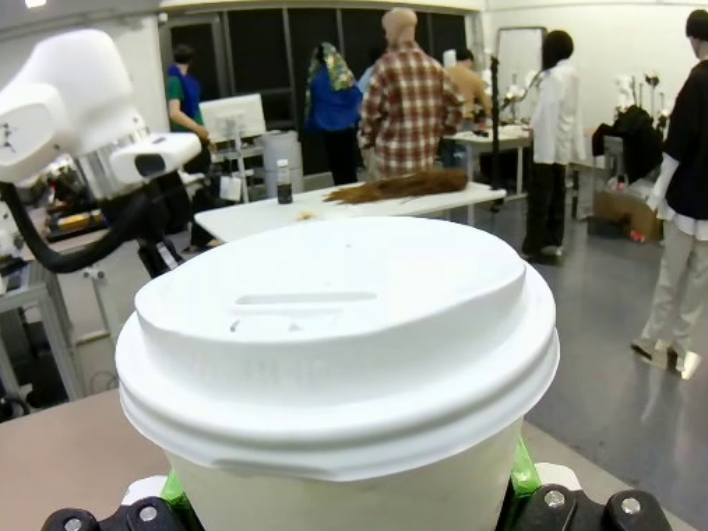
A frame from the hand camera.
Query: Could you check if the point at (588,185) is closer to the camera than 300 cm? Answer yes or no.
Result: no
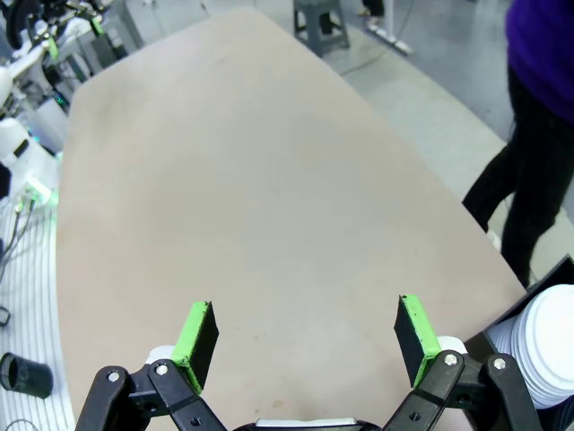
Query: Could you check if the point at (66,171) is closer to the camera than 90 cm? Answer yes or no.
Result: yes
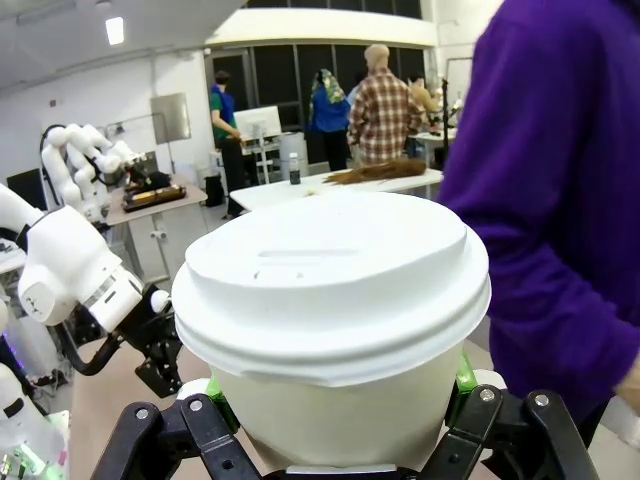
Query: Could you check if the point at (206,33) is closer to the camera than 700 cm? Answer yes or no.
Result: yes
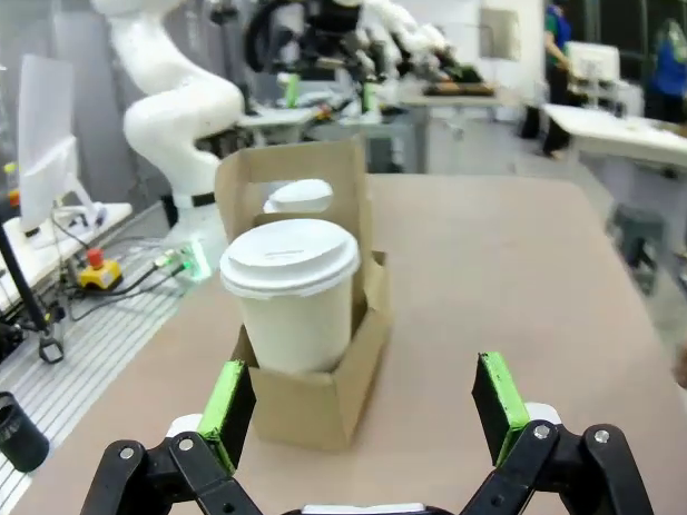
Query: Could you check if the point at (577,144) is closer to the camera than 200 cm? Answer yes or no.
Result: yes
